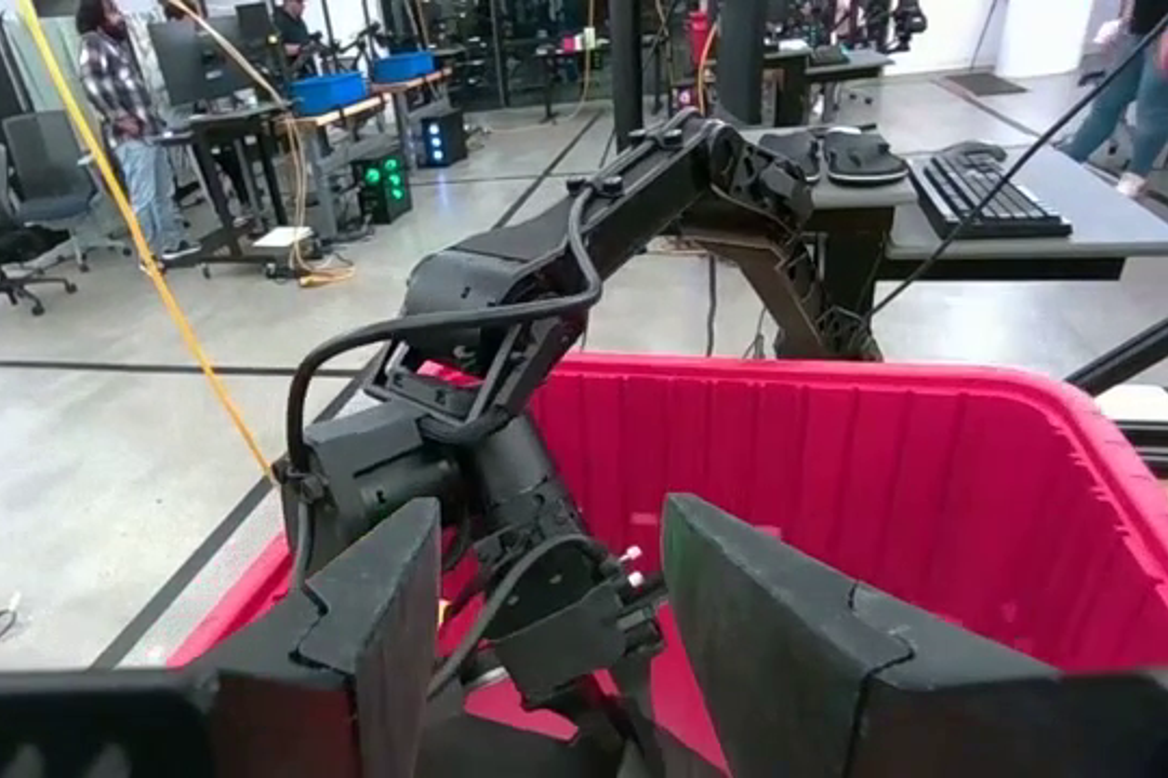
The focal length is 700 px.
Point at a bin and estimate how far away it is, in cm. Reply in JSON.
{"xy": [950, 478], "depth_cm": 45.5}
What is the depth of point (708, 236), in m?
0.45
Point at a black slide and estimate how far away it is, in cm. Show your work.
Pixel: (864, 165)
Edge pixels: (827, 159), (903, 159)
Apparent span = 903 - 827 = 76 px
Physical span: about 12.2 cm
Distance from the camera = focal length * physical span / apparent span = 700 * 12.2 / 76 = 112.4 cm
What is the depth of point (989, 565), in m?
0.43
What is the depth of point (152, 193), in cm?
441.4
